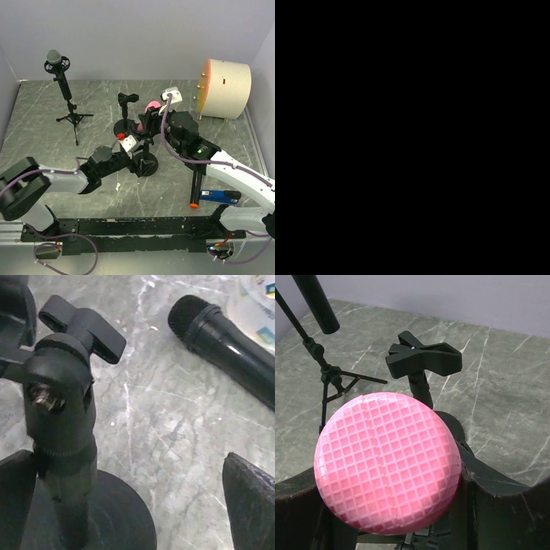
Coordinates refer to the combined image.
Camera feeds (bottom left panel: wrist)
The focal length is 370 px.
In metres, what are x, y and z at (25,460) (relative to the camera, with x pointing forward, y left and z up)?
(0.136, 0.041, -0.018)

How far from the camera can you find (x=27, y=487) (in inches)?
5.44

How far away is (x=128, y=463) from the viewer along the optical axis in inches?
11.50

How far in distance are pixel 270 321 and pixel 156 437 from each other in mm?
176

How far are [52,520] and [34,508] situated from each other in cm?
1.6

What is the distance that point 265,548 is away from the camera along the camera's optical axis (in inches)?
3.76

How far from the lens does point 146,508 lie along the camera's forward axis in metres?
0.260

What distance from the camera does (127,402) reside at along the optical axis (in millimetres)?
327

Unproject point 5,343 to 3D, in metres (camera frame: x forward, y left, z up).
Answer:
(0.107, 0.038, 0.020)

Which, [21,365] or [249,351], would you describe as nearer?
[21,365]

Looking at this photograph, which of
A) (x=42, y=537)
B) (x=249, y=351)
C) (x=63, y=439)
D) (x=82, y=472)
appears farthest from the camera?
(x=249, y=351)

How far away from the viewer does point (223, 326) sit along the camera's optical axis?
336 millimetres

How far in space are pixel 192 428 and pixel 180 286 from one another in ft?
0.656

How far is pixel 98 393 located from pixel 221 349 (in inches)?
4.70

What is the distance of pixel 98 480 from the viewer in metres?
0.269

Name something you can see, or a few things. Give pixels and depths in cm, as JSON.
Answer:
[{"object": "desk", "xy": [166, 404], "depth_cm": 33.0}, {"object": "stand", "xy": [69, 463], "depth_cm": 13.1}]

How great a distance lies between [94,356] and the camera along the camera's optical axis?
35.2cm

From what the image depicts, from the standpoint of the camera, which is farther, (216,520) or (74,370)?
(216,520)
